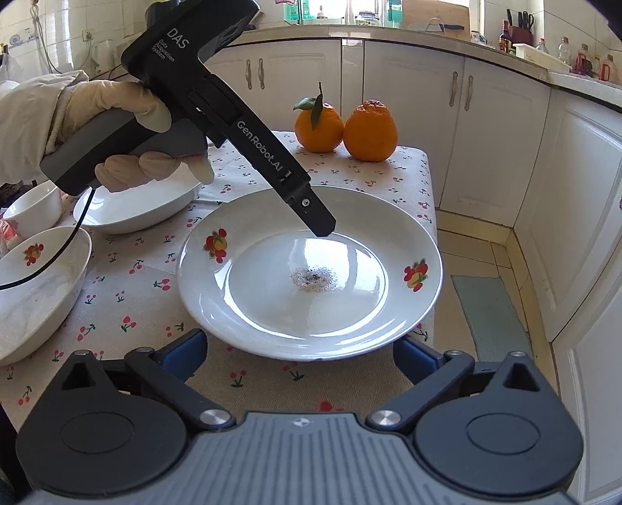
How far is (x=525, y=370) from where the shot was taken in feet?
0.22

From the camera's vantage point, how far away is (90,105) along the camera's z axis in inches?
4.42

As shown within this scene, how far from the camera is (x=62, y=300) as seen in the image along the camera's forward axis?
15.1cm

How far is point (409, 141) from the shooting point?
1.01m

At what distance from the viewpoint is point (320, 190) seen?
0.24 m

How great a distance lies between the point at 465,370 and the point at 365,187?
288 millimetres

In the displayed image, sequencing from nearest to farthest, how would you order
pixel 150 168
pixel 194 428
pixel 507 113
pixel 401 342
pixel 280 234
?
pixel 194 428, pixel 401 342, pixel 150 168, pixel 280 234, pixel 507 113

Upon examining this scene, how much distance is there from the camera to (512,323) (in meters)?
0.78

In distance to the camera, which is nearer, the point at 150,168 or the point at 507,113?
the point at 150,168

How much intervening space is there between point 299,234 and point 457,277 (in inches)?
37.36

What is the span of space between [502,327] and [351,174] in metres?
0.81

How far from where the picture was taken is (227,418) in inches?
2.19

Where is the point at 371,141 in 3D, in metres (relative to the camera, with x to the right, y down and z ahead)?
(0.097, -0.173, 0.365)

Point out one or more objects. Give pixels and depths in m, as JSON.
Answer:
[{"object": "bench", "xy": [249, 373], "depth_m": 0.154}]

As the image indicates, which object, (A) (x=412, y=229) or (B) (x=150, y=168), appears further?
(A) (x=412, y=229)

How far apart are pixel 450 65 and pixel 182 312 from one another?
1.12 m

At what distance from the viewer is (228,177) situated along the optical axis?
359 mm

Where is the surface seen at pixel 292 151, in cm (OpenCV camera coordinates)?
(-1.4, -18.2, 43.1)
